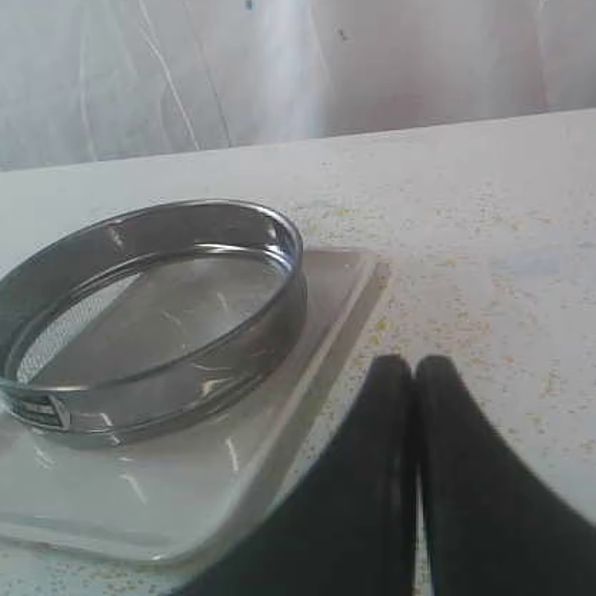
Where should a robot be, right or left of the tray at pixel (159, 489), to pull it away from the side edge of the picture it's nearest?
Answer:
Right.
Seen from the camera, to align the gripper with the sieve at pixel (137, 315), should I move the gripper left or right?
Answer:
Left.
